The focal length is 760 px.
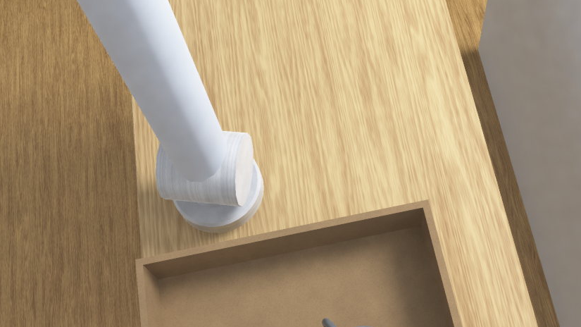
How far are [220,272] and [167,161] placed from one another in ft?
0.601

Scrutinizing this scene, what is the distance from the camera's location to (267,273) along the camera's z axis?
1071 millimetres

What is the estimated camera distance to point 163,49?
75.6cm

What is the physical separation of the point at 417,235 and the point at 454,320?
0.158 m

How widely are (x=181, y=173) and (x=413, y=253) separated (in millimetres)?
337

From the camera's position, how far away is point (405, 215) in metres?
1.023

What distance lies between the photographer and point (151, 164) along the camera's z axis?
116.8cm

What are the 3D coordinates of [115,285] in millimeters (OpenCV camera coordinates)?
(-409, 286, 1794)

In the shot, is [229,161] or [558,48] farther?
[558,48]

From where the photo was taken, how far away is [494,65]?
70.32 inches

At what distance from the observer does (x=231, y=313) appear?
1054 mm

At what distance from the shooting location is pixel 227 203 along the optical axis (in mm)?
1025

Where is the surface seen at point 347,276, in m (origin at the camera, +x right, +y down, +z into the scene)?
(0.079, 0.156, 1.055)

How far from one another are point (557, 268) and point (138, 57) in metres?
1.124

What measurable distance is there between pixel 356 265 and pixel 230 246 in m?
0.180

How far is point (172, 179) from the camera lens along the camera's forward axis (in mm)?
1012

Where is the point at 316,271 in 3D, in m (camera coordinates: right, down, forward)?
(0.036, 0.151, 1.063)

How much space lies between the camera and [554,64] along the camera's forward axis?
1.341 metres

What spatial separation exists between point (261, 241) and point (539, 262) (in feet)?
2.968
